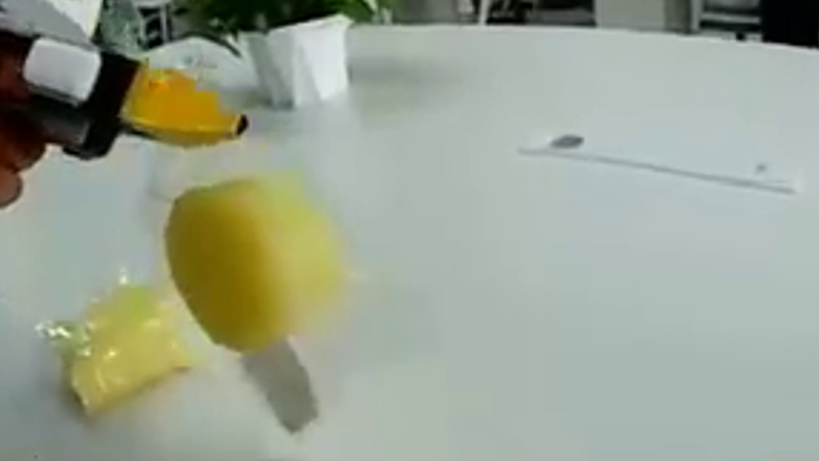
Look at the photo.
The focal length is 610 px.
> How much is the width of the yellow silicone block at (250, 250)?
2.6 inches
